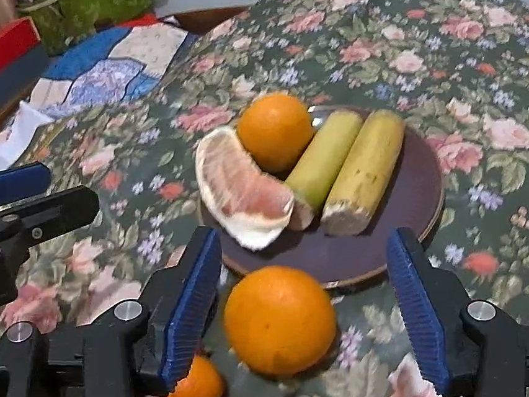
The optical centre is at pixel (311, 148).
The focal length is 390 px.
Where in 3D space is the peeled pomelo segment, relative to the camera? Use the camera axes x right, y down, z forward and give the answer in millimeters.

(-43, 33, 277)

